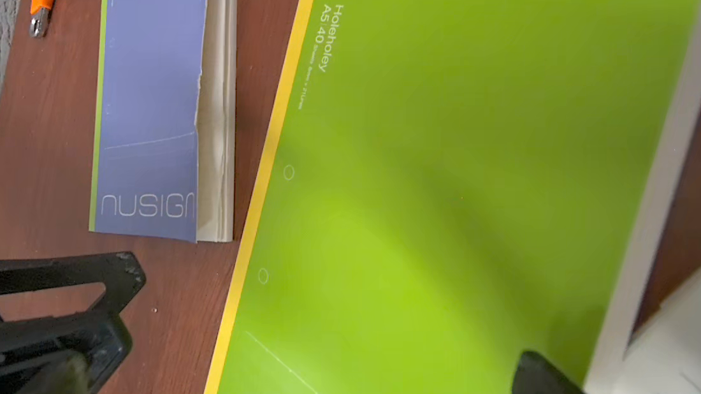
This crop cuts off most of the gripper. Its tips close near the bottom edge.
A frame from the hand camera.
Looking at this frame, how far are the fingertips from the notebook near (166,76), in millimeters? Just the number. 202
